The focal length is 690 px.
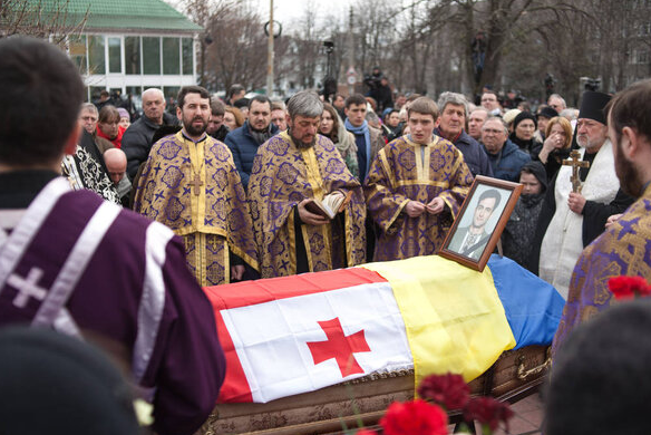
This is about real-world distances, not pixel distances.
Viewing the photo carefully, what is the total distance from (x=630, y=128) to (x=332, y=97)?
1127 centimetres

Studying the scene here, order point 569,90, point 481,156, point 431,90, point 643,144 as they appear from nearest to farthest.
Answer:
1. point 643,144
2. point 481,156
3. point 569,90
4. point 431,90

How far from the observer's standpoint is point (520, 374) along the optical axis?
4.01 metres

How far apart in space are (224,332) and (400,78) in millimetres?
38382

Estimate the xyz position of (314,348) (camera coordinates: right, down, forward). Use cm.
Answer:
(-5, 64, 338)

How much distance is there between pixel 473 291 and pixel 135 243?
2.68 metres

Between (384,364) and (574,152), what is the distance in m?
1.90

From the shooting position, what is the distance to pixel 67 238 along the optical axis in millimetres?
1529

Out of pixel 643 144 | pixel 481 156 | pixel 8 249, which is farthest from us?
pixel 481 156

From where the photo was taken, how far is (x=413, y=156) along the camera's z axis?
17.5ft

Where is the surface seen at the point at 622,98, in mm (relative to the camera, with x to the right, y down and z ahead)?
(955, -382, 2208)

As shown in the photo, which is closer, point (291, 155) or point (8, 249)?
point (8, 249)

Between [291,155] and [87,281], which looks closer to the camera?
[87,281]

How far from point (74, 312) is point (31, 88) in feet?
1.64

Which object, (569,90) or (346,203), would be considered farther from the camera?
(569,90)

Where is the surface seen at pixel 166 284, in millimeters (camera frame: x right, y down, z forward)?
(-386, 164, 1677)

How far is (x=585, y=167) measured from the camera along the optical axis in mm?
4581

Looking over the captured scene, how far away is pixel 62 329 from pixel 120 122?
308 inches

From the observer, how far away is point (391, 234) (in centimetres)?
536

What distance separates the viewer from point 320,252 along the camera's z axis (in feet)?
17.1

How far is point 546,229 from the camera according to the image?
498 cm

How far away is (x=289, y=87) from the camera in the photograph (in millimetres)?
79559

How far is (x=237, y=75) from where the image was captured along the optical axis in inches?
1530
